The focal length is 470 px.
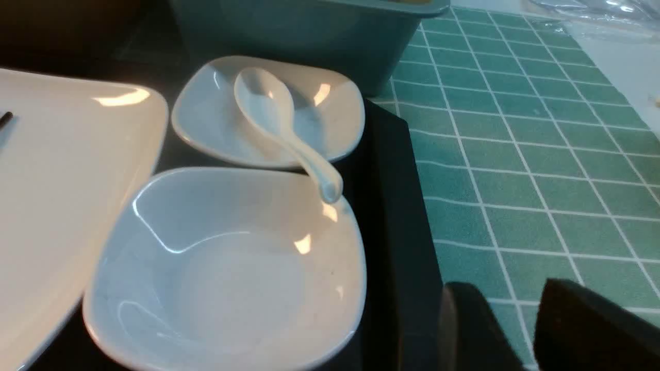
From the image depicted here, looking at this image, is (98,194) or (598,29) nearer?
(98,194)

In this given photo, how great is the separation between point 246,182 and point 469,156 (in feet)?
0.62

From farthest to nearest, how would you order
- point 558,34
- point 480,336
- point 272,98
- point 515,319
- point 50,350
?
point 558,34 > point 272,98 > point 515,319 > point 50,350 > point 480,336

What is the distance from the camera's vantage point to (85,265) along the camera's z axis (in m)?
0.24

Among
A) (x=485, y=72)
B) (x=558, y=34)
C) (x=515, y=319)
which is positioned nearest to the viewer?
(x=515, y=319)

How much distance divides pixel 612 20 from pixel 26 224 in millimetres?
733

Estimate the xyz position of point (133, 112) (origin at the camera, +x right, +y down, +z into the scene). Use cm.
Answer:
(-14.6, -5.8, 33.4)

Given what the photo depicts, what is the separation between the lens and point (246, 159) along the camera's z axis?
0.27 meters

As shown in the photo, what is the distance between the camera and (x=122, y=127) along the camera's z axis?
1.068ft

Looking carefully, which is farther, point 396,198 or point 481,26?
point 481,26

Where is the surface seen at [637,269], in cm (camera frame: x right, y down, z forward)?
(19.4, 4.9, 30.7)

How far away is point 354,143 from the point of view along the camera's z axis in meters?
0.30

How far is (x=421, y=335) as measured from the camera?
207 millimetres

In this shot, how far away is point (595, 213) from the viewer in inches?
13.43

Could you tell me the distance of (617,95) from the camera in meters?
0.49

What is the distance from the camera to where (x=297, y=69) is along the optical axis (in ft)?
1.19

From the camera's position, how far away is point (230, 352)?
219 millimetres

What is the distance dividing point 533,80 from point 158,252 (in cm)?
40.7

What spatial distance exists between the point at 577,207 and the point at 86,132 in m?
0.35

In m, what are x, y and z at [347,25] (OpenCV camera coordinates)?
(0.005, -0.123, 0.343)

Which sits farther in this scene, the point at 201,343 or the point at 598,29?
the point at 598,29

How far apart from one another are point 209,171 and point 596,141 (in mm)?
339

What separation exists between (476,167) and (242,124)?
0.18 m
